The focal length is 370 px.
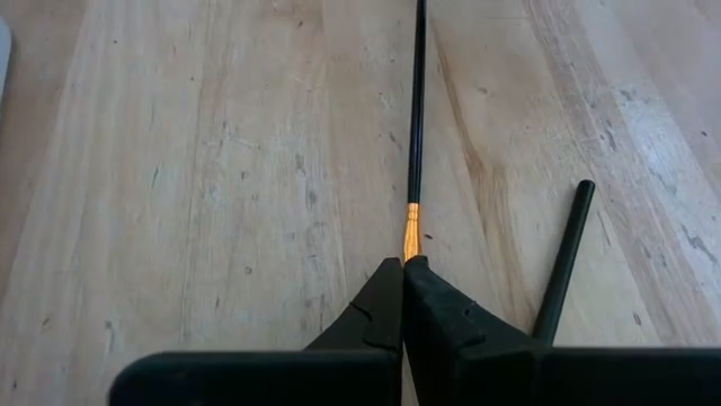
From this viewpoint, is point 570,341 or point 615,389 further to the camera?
point 570,341

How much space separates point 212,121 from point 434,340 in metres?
0.124

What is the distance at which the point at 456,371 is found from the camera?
0.058m

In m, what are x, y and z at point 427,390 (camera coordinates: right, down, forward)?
(0.013, 0.038, 0.076)

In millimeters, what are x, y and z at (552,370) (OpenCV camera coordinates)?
(18, 16, 35)

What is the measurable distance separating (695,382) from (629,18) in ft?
0.681

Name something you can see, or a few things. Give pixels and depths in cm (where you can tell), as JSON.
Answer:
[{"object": "orange ferrule", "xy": [411, 241], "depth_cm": 13.2}, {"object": "long dark brush", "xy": [417, 125]}]

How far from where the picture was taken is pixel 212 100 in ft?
0.494

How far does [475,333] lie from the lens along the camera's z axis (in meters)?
0.063

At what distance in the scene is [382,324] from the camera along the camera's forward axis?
0.067 meters

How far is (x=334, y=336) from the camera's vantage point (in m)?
0.062

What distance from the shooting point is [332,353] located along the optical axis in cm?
3.5

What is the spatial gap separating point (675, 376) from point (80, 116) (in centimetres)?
18.6

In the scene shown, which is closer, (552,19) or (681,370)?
(681,370)

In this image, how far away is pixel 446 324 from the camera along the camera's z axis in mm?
67

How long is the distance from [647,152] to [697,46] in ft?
0.231

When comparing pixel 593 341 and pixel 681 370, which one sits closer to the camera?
pixel 681 370

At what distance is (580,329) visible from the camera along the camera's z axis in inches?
4.95
